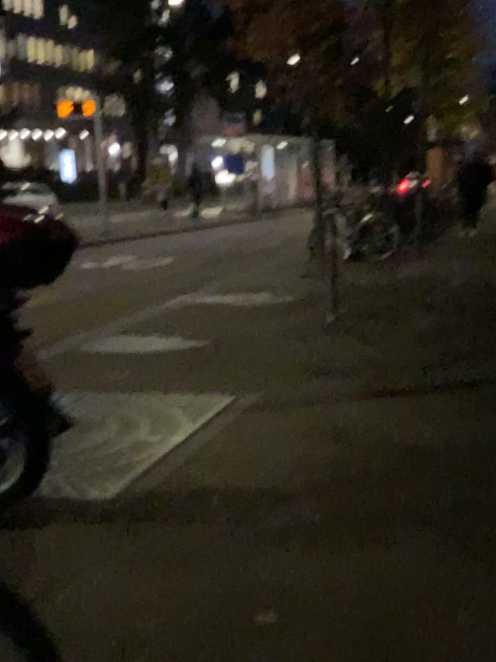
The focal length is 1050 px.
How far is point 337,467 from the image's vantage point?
469 centimetres

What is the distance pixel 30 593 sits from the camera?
11.2 ft

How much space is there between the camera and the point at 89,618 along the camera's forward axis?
3.19 metres

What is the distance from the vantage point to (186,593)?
3.33 meters

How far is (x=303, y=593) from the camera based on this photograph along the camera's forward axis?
329cm
